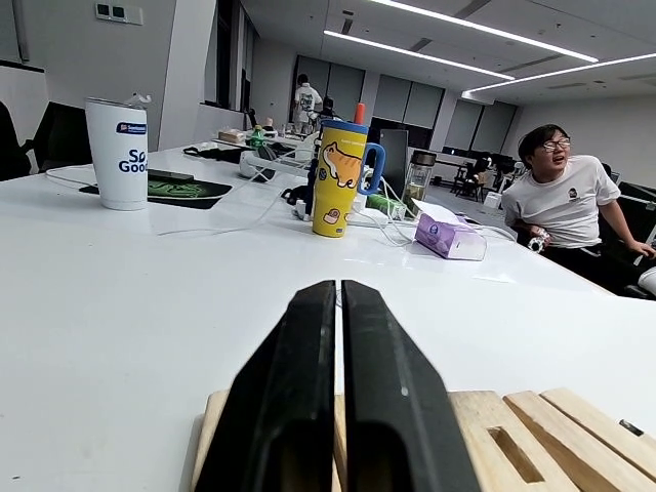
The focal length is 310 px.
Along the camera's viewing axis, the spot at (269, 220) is 62 cm out.
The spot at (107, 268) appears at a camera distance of 34 cm.
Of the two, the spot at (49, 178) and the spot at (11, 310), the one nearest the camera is the spot at (11, 310).
